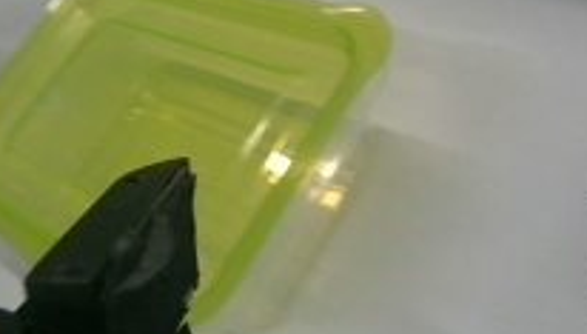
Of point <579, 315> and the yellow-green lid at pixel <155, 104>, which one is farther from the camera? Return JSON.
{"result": "yellow-green lid at pixel <155, 104>"}

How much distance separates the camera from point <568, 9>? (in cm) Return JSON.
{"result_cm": 21.4}

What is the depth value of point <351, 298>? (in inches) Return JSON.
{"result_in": 7.8}

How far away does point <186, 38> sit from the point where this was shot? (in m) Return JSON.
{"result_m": 0.228}

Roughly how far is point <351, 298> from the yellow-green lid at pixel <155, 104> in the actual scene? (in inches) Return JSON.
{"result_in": 4.9}

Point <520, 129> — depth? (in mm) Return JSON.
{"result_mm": 200}

